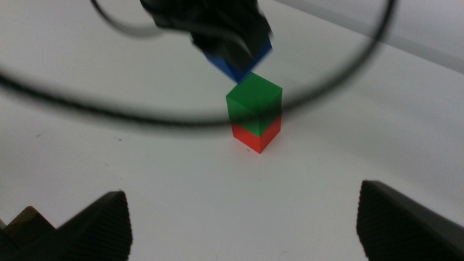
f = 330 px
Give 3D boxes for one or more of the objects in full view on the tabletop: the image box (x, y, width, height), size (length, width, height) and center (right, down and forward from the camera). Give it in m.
- red cube: [232, 114, 49, 40]; [0.066, 0.037, 0.037]; [0.036, 0.009, 0.445] m

